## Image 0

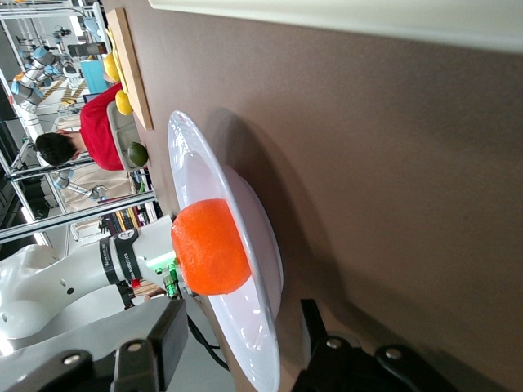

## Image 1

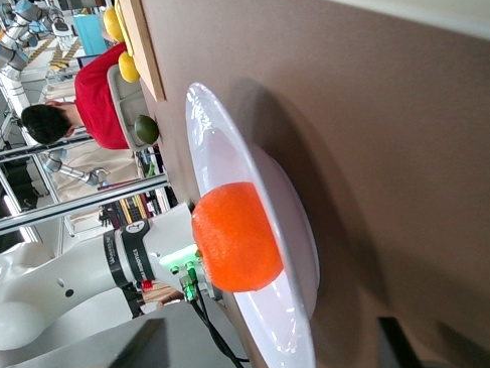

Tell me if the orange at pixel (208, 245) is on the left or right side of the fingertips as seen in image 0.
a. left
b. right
a. left
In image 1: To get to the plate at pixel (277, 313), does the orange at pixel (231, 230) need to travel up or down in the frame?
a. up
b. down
b. down
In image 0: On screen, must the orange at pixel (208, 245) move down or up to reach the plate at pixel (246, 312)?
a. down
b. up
a. down
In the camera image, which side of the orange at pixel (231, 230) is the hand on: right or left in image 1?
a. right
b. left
a. right
